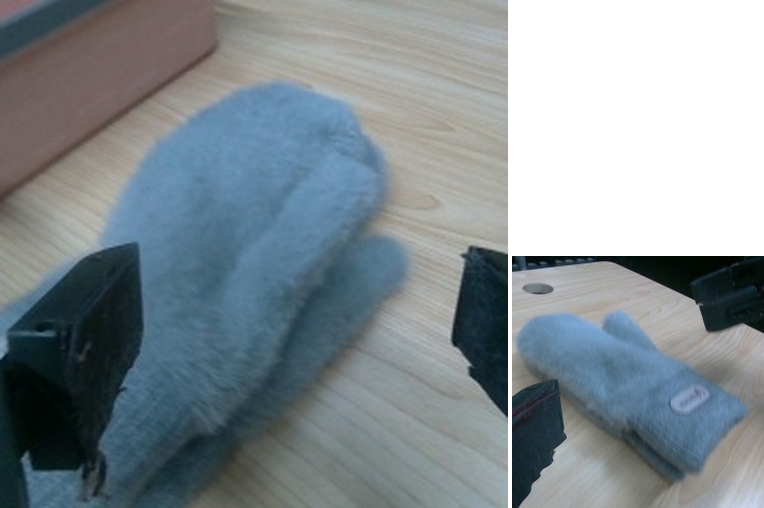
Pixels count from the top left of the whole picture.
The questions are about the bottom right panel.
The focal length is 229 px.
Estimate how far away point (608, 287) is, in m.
0.462
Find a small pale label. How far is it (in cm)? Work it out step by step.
Pixel: (690, 399)
Edge pixels: (683, 390), (695, 407)
Apparent span = √((695 - 683)² + (407 - 390)²) = 21 px
True span ≈ 1.7 cm
Distance = focal length · true span / apparent span = 229 · 1.7 / 21 = 18.5 cm
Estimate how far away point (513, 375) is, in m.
0.240
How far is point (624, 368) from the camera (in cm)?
19.0
